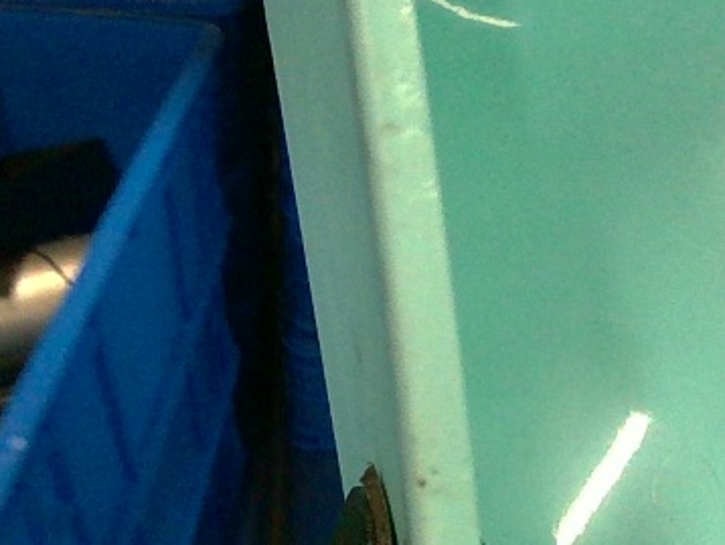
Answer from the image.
**Is the separation between the surface at (450, 438) and the camera under 40 millimetres?**
No

**how about the surface at (3, 335), is it farther than 800 millimetres from the camera**
No

**The surface at (177, 450) is how far from the camera? Measure in mm.**
About 525 millimetres

